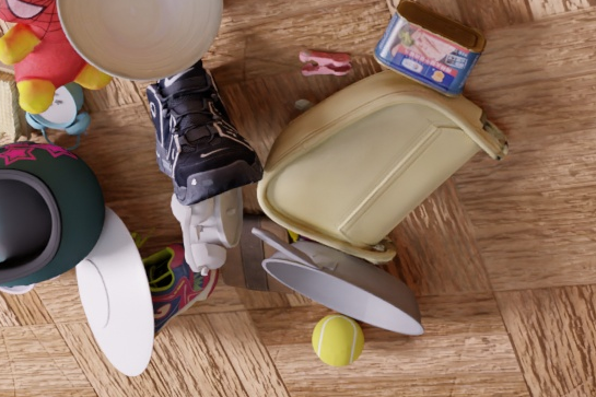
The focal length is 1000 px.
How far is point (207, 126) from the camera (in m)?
1.04
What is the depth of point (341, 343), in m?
1.24
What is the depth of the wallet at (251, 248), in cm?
127.1
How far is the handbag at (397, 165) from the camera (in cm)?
107.5
